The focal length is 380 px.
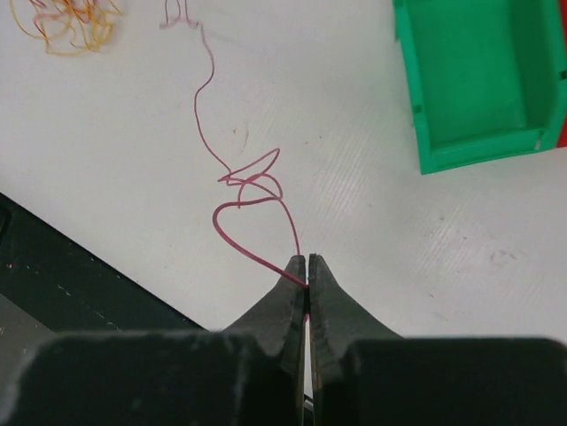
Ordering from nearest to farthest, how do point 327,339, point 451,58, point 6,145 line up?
point 327,339, point 451,58, point 6,145

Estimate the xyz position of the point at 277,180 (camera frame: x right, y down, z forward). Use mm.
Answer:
(-7, -38, 442)

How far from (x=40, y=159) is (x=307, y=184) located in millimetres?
366

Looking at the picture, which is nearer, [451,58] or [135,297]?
[451,58]

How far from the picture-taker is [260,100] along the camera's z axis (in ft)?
1.436

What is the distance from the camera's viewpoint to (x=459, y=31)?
36.7cm

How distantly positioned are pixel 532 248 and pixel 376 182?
175mm

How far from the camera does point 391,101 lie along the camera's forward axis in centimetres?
39.9

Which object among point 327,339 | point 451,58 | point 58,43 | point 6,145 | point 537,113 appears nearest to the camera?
point 327,339

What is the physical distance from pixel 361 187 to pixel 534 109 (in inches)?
7.07

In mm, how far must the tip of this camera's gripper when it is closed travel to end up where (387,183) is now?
285

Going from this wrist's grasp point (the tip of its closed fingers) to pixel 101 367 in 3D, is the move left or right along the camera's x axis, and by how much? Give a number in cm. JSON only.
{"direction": "left", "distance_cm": 2.3}

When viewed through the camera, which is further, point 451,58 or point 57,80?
point 57,80

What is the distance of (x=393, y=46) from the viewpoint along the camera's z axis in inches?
15.43

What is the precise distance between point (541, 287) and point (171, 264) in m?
0.426

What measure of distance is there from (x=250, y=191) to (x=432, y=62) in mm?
240

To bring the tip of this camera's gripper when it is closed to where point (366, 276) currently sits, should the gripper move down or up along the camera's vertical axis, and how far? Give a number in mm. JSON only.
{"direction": "down", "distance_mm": 53}

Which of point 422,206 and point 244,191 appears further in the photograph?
point 244,191

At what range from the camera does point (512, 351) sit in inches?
1.19

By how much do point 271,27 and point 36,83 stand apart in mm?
323

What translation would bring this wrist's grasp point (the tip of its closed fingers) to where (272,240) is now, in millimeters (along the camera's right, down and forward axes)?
(-21, 15, 302)

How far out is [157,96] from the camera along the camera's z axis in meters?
0.471

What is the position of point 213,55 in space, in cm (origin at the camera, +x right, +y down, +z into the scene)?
(-8.2, -18.2, 44.7)

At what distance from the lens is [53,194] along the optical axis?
52.9cm

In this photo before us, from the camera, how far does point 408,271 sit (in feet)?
1.356

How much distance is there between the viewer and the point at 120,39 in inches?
18.72

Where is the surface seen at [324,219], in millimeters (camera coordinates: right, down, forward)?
(46, 7, 433)
